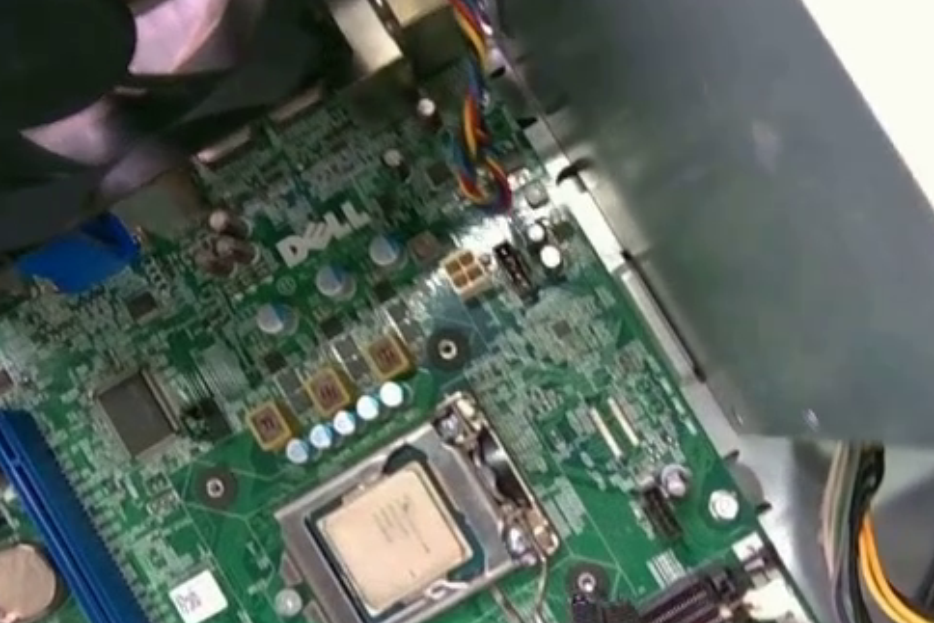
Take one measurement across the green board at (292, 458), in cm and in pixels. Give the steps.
Actual size: about 15.8 cm
Edges: (119, 562), (606, 272)
Size in the image = sqrt((606 - 119)^2 + (562 - 272)^2) = 567 px
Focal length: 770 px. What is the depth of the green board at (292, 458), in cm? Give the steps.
Distance = focal length * actual size / size in the image = 770 * 15.8 / 567 = 21.5 cm
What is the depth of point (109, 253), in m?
0.203
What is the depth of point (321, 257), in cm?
21.5
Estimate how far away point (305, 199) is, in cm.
21.5
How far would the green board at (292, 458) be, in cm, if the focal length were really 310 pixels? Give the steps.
Distance = focal length * actual size / size in the image = 310 * 15.8 / 567 = 8.6 cm
